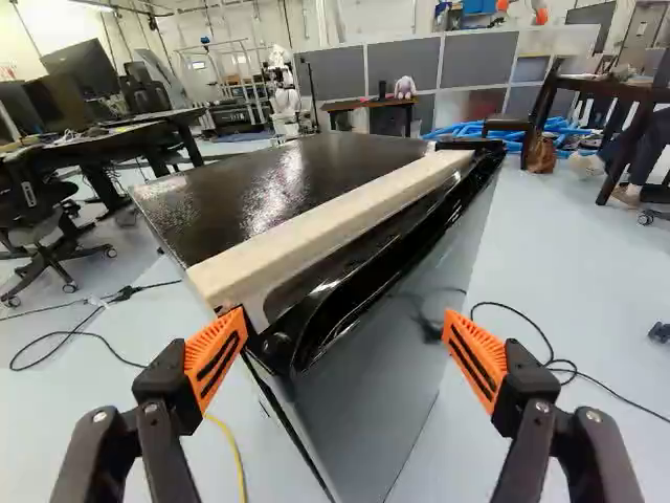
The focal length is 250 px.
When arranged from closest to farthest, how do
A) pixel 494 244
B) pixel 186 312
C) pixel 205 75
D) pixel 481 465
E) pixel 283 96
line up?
1. pixel 481 465
2. pixel 186 312
3. pixel 494 244
4. pixel 283 96
5. pixel 205 75

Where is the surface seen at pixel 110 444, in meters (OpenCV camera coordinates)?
(-0.092, 0.072, 0.095)

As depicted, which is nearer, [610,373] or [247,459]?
[247,459]

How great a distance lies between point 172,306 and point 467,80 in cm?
374.1

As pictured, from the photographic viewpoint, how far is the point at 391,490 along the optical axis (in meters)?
0.663

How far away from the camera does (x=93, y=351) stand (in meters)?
1.133

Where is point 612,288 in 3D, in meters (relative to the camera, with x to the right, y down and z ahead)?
(1.295, 0.131, 1.178)

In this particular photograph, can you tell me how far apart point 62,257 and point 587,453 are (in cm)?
266.8

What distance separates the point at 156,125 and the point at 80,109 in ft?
1.740

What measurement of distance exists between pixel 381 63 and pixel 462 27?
0.973 metres

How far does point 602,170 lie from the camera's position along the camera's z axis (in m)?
2.017

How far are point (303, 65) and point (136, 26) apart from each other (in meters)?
5.013

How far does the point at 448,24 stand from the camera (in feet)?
8.653

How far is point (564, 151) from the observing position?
2.577 metres

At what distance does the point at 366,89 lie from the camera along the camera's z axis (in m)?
2.950

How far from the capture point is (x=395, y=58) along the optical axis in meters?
2.777

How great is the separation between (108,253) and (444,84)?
377.3 centimetres

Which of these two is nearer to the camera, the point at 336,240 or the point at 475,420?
the point at 336,240

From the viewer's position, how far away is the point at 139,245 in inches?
77.08

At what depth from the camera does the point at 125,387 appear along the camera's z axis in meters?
0.973

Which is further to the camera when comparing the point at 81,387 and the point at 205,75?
the point at 205,75

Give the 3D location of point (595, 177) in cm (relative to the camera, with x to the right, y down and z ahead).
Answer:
(222.2, -74.7, 216.9)

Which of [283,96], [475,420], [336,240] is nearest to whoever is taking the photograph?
[336,240]
